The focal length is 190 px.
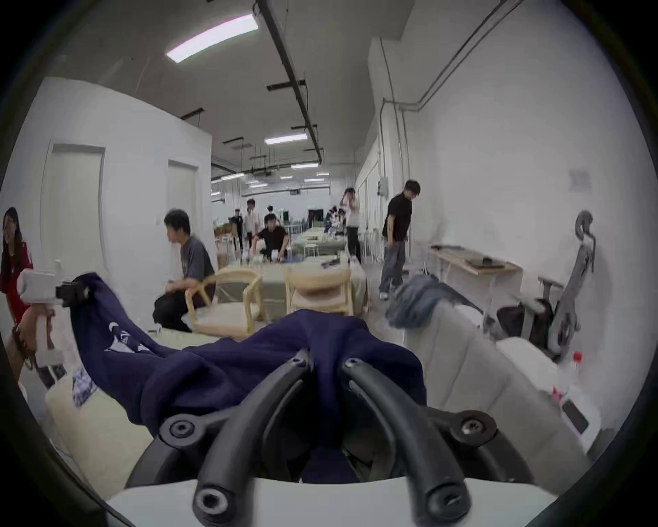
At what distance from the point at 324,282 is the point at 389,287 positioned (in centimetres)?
157.1

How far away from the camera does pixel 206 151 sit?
2934mm

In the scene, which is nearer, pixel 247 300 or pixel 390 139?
pixel 247 300

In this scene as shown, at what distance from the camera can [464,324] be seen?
0.418m

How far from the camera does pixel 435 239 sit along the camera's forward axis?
302.9 cm

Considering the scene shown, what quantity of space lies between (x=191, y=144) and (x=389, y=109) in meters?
3.664

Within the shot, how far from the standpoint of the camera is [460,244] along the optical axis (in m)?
2.264

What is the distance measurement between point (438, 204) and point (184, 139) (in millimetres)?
4429

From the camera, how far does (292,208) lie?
691.1 centimetres

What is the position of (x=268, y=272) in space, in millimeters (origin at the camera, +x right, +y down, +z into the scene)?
(-738, 104, 2287)

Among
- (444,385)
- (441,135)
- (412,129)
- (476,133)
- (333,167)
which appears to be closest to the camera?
(444,385)

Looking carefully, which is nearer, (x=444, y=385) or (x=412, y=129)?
(x=444, y=385)

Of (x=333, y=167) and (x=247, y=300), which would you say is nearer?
(x=247, y=300)

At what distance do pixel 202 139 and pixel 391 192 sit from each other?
12.481ft

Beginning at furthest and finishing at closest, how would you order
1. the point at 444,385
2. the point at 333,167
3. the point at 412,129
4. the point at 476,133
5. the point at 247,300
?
the point at 333,167
the point at 412,129
the point at 476,133
the point at 247,300
the point at 444,385

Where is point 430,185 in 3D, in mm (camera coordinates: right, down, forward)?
(1769, -1379, 2944)

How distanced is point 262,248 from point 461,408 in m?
3.379

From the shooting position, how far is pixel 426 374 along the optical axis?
1.872ft

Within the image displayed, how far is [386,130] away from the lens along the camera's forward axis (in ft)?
10.073

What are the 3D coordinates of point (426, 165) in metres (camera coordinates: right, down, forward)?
(1.741, -1.777, 2.934)

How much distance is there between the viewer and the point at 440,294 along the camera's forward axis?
0.586 meters

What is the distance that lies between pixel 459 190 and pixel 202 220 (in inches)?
167.86

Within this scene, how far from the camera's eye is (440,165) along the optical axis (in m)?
2.462
